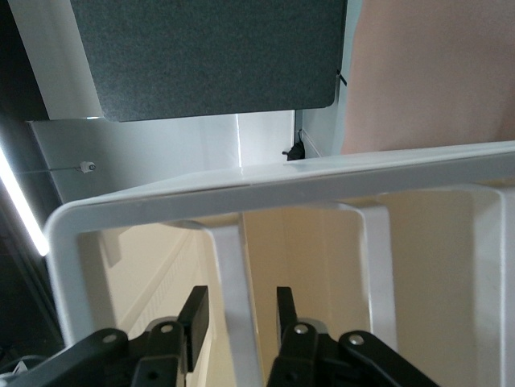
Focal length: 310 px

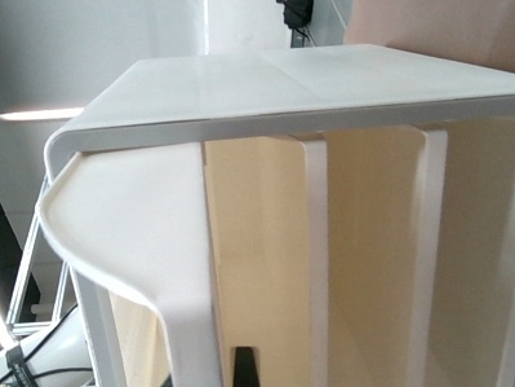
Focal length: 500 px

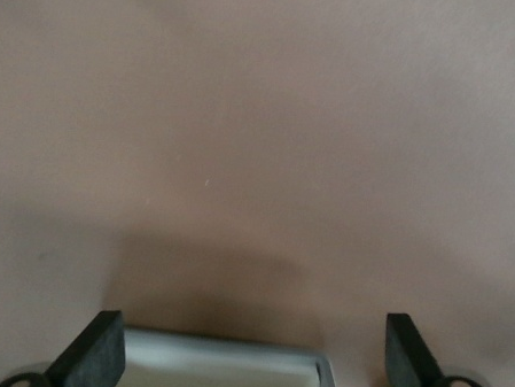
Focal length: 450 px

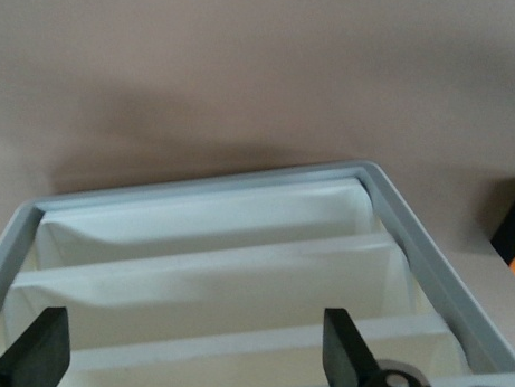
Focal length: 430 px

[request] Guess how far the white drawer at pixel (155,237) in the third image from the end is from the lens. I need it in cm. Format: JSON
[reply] {"result_cm": 15.2}
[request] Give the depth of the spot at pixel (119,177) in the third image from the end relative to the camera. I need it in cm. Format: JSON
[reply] {"result_cm": 21.0}
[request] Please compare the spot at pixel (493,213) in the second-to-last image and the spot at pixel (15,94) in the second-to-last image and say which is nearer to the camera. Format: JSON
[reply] {"result": "spot at pixel (15,94) in the second-to-last image"}
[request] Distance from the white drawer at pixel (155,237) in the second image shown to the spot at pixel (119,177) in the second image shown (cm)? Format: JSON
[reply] {"result_cm": 6.7}
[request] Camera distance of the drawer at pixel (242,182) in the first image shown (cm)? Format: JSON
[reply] {"result_cm": 13.5}
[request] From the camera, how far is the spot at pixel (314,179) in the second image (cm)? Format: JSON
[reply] {"result_cm": 27.2}
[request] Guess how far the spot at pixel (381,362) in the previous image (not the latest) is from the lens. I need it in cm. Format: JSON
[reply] {"result_cm": 58.9}
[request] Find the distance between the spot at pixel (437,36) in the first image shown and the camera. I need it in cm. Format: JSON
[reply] {"result_cm": 32.0}
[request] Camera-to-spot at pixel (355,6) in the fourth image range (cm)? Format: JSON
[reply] {"result_cm": 28.4}
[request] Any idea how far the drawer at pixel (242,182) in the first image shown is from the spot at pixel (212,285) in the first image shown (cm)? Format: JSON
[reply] {"result_cm": 12.7}
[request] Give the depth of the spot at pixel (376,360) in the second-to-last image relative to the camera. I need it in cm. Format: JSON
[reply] {"result_cm": 58.5}
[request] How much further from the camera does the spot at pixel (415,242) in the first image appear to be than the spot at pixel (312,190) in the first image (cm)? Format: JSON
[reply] {"result_cm": 8.0}
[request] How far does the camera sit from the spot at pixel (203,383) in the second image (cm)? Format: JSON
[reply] {"result_cm": 12.2}
